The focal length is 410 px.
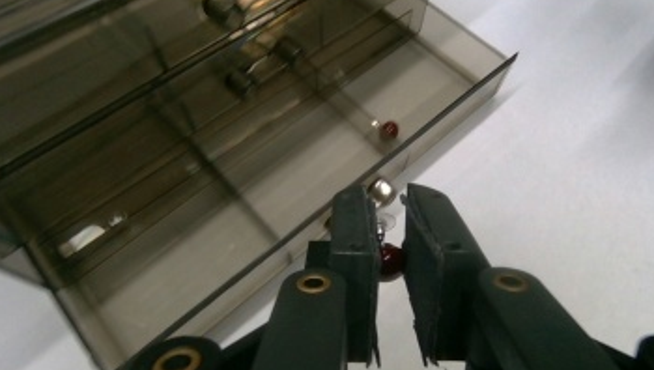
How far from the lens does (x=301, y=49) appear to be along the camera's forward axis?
6.63 inches

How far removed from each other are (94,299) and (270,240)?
0.07 m

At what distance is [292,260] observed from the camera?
17.4 centimetres

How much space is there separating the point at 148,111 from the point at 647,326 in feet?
0.73

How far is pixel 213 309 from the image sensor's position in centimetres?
15.0

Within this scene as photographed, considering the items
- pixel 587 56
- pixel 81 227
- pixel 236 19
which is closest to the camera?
pixel 236 19

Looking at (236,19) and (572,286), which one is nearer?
(236,19)

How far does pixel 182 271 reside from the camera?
17.7 cm

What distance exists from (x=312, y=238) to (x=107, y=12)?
0.347ft

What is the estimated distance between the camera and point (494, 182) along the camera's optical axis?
0.666ft

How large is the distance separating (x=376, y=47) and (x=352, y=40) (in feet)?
0.09

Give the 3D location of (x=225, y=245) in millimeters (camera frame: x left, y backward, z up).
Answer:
(45, -183, -27)

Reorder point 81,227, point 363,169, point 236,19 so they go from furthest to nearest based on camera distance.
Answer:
point 363,169
point 81,227
point 236,19

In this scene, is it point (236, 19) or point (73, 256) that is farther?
point (73, 256)

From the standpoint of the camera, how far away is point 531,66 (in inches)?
9.55

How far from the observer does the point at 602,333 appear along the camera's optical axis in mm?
167

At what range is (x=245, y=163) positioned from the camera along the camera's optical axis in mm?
203

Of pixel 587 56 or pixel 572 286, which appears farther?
pixel 587 56

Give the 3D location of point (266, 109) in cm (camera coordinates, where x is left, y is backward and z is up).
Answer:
(3.0, -20.7, 3.8)

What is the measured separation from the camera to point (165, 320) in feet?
0.55

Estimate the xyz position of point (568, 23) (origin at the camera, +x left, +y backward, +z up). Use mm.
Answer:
(-159, -261, 106)

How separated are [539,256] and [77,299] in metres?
0.20
